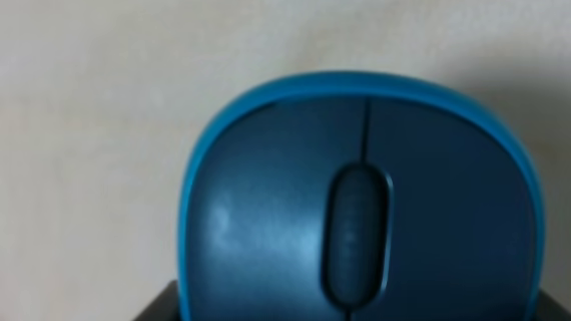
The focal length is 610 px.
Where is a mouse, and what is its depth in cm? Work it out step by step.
Pixel: (362, 231)
Opposite edges: (178, 240), (543, 240)
Apparent size = 543 - 178 = 365 px
Physical size ~ 5.8 cm
Depth = focal length * physical size / apparent size = 610 * 5.8 / 365 = 9.7 cm
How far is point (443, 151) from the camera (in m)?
0.09
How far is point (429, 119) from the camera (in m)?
0.09
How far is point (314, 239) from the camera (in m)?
0.09
